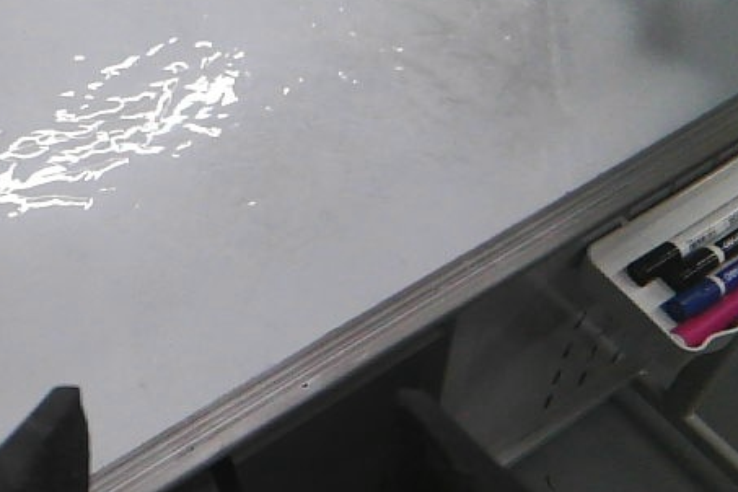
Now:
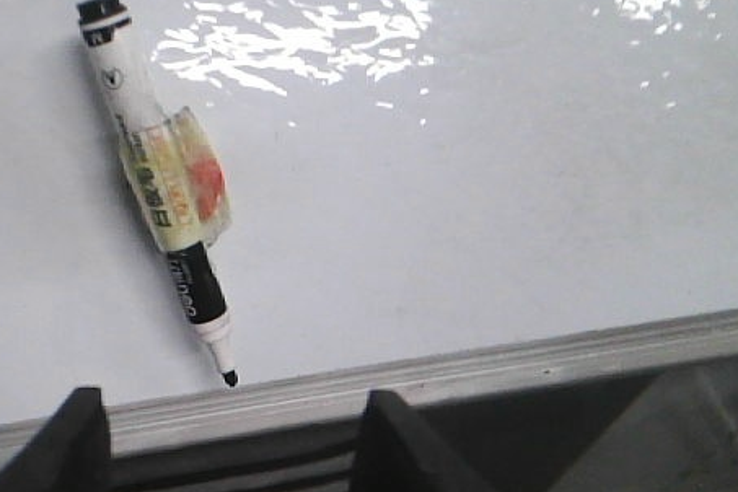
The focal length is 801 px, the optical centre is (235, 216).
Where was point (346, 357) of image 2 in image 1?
[106, 452]
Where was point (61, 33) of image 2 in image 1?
out of view
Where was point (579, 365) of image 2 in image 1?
[333, 367]
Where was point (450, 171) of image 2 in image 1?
[133, 236]
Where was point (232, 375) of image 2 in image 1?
out of view
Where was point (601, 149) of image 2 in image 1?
[268, 164]
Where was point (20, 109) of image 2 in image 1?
out of view
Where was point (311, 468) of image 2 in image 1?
out of view
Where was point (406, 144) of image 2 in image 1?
[78, 226]
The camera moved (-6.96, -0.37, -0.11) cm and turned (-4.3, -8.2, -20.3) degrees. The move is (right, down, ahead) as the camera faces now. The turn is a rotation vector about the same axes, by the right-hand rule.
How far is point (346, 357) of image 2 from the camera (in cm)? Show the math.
Match in image 1: (106, 452)
Lens distortion: small
Without the rotation = (106, 452) rotated by (4.3, 8.2, 20.3) degrees = (160, 348)
Parallax in x = 160 - 346 = -186 px
Pixels from centre = 160 - 235 = -75 px
Depth = (focal length * move right - pixels from centre * move ahead) / parallax = (801 * (-6.96) - (-75) * (-0.11)) / (-186) = (-5574.96 - 8.25) / (-186) = -5583.21 / (-186) = 30.0 cm
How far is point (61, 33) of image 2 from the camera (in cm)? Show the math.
Match in image 1: out of view, so can't triangulate
Depth: about 25.7 cm
